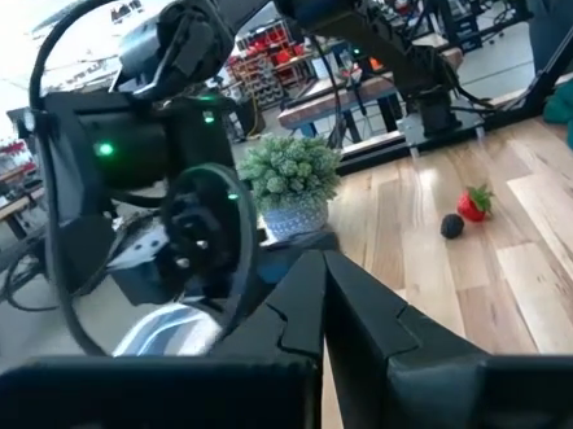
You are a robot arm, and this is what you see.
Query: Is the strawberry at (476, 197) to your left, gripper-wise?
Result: No.
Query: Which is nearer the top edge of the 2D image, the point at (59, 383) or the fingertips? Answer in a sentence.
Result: The fingertips are nearer the top of the 2D image than the point at (59, 383).
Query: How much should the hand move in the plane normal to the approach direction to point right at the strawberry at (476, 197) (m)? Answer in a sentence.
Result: You'd move 0.187 m right and 0.095 m down.
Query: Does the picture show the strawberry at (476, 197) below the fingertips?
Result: No.
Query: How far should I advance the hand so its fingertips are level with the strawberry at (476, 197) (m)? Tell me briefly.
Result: The strawberry at (476, 197): 0.326 m.
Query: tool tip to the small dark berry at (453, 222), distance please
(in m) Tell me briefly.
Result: 0.369 m from the fingertips.
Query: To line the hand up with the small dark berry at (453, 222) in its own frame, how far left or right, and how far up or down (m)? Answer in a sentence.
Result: It's 0.159 m right and 0.118 m down.
